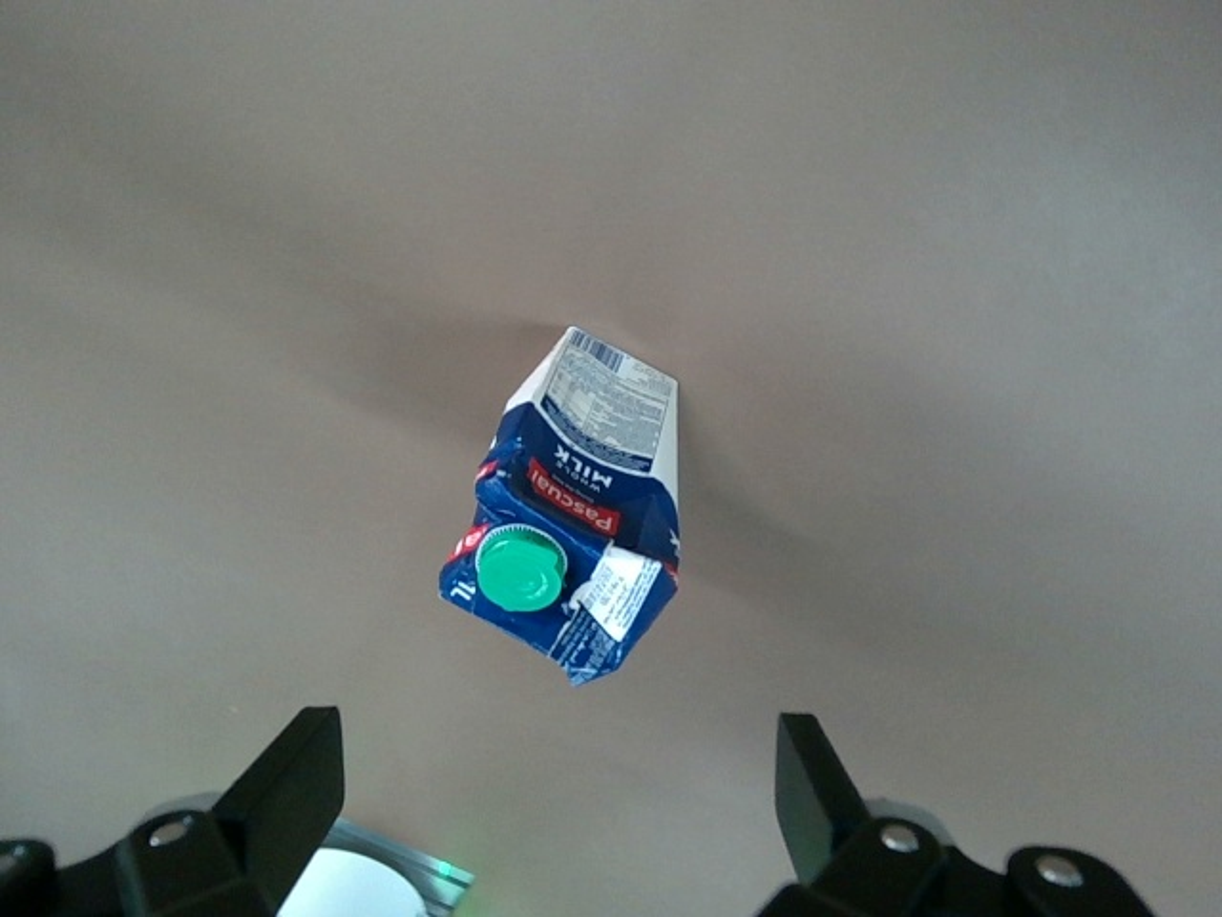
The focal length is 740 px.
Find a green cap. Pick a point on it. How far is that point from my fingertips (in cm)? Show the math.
Where the fingertips would meet: pixel (567, 730), depth ~ 16.4 cm
Green cap: pixel (520, 558), depth ~ 25.9 cm
Forward = object depth - fingertip depth = 25.9 - 16.4 = 9.5 cm
Right of the fingertips ~ -2.3 cm
Down from the fingertips ~ -2.6 cm
Distance = sqrt(forward**2 + right**2 + down**2) = sqrt(9.5**2 + (-2.3)**2 + (-2.6)**2) = 10.1 cm
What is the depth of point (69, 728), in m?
0.599
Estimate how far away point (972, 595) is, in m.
0.478
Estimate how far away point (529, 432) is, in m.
0.311
